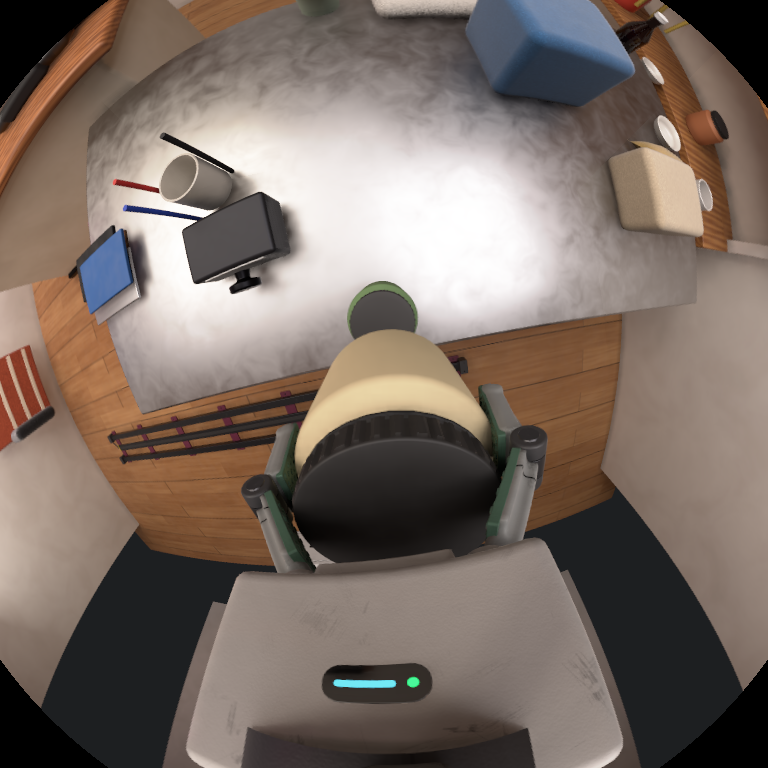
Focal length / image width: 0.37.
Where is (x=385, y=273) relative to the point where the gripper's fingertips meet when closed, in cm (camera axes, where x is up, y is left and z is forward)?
(22.2, 0.0, 32.7)

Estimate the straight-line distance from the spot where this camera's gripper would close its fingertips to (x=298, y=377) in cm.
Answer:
135.8

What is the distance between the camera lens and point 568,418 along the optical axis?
1.554m

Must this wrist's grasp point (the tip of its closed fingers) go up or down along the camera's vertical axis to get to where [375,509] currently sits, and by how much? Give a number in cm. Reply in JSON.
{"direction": "down", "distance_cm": 2.1}

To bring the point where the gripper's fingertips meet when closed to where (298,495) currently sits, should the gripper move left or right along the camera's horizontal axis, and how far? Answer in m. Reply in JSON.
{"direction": "left", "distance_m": 0.034}

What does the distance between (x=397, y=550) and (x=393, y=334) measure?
0.416ft

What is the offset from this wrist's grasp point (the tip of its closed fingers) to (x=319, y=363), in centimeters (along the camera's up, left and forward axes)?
(6.5, 13.0, 39.2)

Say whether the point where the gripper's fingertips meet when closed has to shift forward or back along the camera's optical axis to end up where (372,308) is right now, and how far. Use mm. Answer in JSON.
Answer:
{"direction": "forward", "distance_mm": 196}

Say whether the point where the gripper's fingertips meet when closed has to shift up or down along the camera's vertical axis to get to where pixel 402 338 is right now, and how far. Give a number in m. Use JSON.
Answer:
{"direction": "up", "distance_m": 0.053}

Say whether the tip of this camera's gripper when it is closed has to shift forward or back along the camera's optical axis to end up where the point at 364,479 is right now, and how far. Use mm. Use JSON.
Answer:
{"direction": "back", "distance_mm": 64}

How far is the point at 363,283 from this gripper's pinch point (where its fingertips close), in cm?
39.4

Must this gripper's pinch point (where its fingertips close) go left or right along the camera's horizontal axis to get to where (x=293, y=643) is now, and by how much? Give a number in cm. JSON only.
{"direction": "left", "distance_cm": 2.1}

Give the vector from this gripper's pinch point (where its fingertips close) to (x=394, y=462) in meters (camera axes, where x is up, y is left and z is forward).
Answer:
(-0.001, 0.000, -0.067)

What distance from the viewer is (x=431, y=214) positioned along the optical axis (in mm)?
440

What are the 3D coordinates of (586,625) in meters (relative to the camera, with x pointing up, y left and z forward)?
(-2.539, -2.129, 1.662)

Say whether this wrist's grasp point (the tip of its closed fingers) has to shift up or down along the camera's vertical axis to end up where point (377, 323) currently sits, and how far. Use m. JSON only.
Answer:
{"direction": "up", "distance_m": 0.102}

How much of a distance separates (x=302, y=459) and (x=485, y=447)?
0.268 ft

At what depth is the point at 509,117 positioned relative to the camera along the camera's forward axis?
0.347m

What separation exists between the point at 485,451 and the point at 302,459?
7.8 centimetres

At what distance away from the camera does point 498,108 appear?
1.116 ft
